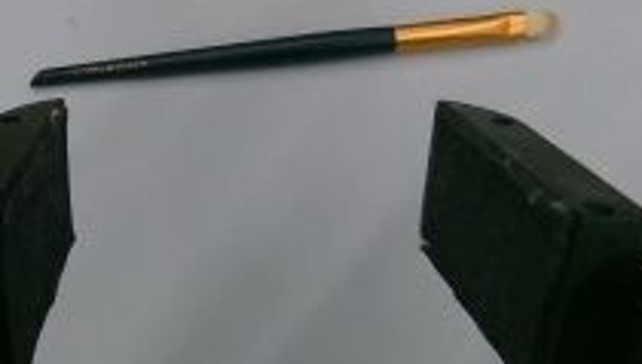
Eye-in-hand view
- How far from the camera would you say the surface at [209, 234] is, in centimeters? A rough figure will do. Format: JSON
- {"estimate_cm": 18}
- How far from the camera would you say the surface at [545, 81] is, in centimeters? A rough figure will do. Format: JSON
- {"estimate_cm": 19}
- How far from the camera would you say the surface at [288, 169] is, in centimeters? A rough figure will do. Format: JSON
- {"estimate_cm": 19}
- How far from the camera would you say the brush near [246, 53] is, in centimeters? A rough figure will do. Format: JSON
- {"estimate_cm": 19}
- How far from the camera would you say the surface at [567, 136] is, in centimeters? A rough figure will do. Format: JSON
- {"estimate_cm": 19}
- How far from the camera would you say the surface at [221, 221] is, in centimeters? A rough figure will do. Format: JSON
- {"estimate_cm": 18}
